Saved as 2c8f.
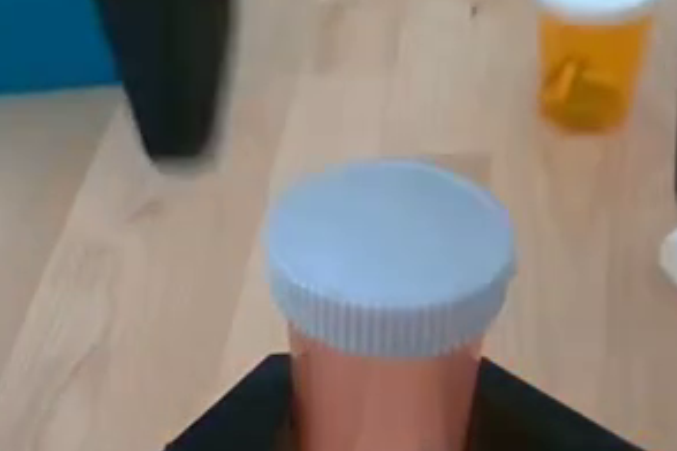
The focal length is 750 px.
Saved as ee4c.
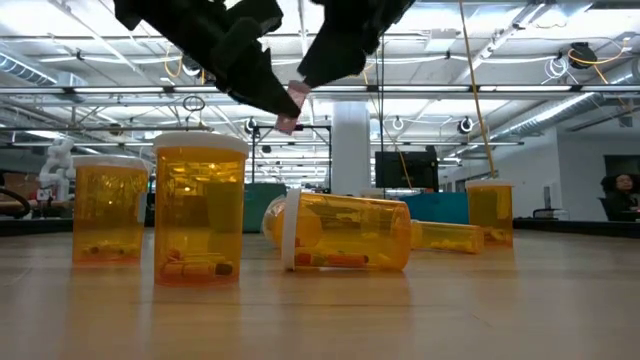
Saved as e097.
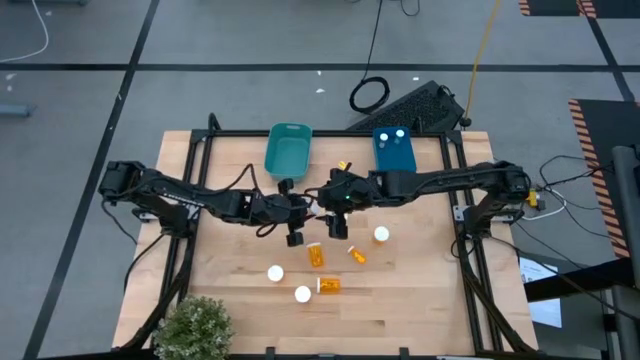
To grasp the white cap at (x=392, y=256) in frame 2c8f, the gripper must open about 1.0 inches.
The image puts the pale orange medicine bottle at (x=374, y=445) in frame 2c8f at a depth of 3.4 inches.
